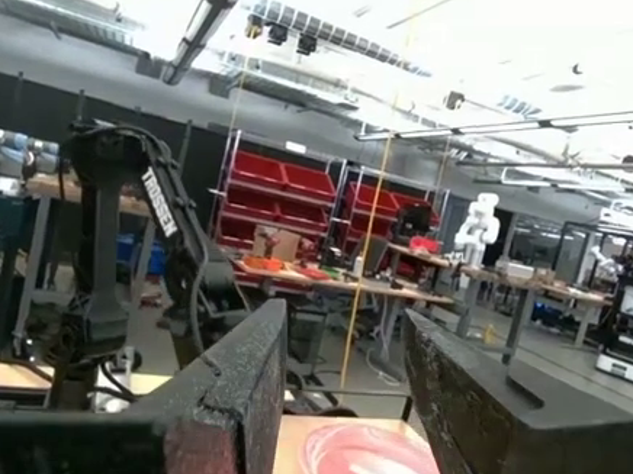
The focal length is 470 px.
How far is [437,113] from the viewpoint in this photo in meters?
5.158

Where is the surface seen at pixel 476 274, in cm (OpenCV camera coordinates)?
(118.0, 27.8, 350.3)

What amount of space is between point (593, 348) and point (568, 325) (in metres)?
0.376

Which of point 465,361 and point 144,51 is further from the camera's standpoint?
point 144,51

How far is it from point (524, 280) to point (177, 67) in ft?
12.267

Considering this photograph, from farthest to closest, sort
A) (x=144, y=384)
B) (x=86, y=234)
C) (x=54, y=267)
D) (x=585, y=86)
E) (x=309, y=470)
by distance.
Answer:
(x=585, y=86), (x=54, y=267), (x=144, y=384), (x=86, y=234), (x=309, y=470)

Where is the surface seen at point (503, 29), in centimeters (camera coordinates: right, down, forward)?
(149.6, -167.3, 379.3)

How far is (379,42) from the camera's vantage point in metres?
4.202

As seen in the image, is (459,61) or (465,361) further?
(459,61)

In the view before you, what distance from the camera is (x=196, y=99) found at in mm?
4765

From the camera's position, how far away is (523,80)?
14.903ft

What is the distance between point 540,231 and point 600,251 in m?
0.635

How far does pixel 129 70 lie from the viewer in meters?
4.586

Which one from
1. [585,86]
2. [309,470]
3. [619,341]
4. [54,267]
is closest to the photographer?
[309,470]

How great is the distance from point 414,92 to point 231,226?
2.578 meters

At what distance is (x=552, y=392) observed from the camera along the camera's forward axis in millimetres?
65

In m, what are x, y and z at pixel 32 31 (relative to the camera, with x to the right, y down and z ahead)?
(-2.741, -1.992, 4.300)

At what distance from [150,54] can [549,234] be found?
4641 mm

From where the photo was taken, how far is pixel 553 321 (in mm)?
5848

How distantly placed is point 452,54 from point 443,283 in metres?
2.090

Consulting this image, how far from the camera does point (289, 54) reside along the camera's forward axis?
4.574 m

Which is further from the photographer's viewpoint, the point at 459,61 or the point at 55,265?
the point at 459,61

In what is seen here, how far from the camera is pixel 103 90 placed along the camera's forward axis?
4494 millimetres
